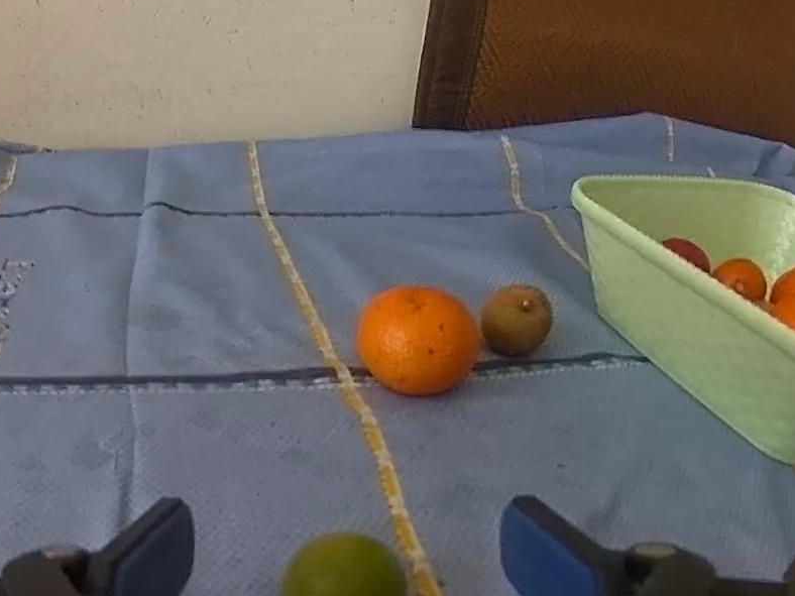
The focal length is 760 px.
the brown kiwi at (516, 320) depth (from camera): 27.2 centimeters
